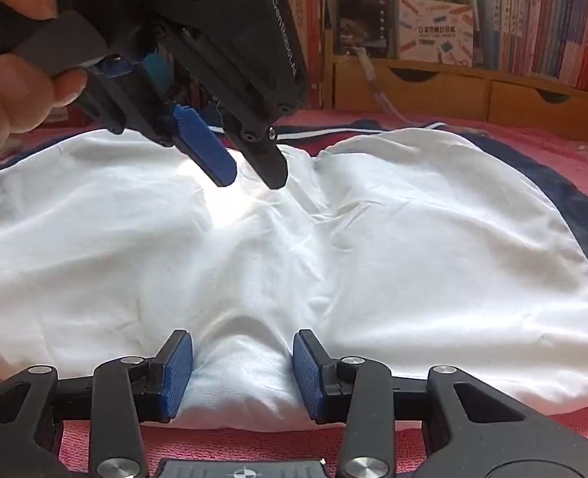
more remote of pixel <445, 327> and pixel <39, 233>: pixel <39, 233>
depth order pixel <46, 348> vs pixel <428, 174> - farther: pixel <428, 174>
pixel <388, 192> distance from viewpoint (millimeters): 219
est. distance pixel <428, 174> to pixel <388, 192> (millimeters): 53
pixel <412, 186> z-depth (millimeters): 236
pixel <390, 62> range from camera (millimeters): 556
